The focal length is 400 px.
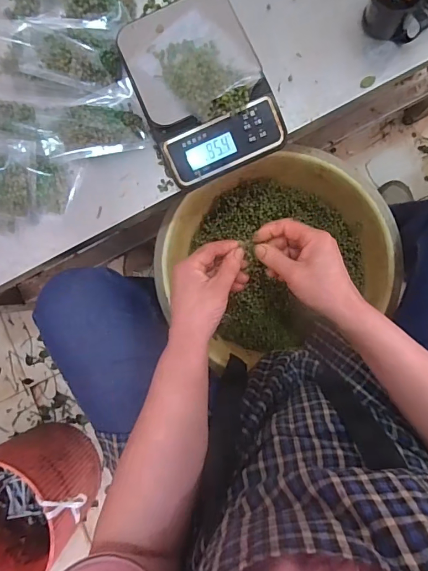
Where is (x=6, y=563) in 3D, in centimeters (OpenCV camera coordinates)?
(-42.4, 56.6, 86.4)

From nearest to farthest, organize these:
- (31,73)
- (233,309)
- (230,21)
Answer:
1. (230,21)
2. (31,73)
3. (233,309)

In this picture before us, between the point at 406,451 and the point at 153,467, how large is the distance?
0.241 metres

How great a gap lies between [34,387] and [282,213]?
2.483 ft

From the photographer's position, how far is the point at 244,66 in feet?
1.463

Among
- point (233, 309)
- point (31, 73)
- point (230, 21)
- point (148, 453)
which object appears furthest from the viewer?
point (233, 309)

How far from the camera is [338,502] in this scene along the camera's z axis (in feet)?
0.901

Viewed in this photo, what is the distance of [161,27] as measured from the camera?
1.527ft

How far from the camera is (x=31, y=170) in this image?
0.494 meters

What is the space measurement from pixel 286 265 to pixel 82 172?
0.299 metres

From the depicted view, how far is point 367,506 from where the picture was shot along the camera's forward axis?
26.0 cm

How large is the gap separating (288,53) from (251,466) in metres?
0.497

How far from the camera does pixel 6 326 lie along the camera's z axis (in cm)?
101.0

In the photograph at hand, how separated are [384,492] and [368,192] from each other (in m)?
0.444

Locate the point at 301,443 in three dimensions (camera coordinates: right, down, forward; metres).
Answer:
(0.085, 0.153, 0.402)

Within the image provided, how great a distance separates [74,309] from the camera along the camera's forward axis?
454 millimetres

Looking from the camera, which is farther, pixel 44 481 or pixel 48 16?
pixel 44 481

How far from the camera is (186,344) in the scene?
41.0 centimetres

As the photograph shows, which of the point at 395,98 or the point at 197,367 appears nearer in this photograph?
the point at 197,367

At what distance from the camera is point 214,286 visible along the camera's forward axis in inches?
16.87

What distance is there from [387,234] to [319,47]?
0.282 m

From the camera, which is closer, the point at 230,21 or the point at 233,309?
the point at 230,21

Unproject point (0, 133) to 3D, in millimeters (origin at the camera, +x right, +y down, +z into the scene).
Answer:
(-281, -201, 511)
